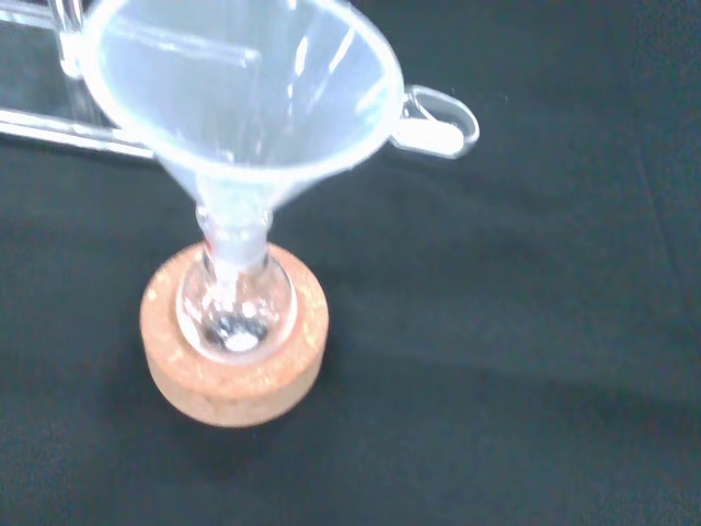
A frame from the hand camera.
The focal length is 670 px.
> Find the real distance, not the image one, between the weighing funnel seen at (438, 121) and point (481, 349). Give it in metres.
roughly 0.161 m
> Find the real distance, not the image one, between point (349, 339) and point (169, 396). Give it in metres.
roughly 0.087 m
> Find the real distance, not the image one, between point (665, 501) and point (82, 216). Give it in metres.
roughly 0.310 m
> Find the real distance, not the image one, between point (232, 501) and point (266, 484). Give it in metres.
roughly 0.015 m
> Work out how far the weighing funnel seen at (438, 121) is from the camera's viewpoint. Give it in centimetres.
roughly 42.1 cm
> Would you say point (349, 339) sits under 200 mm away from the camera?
no
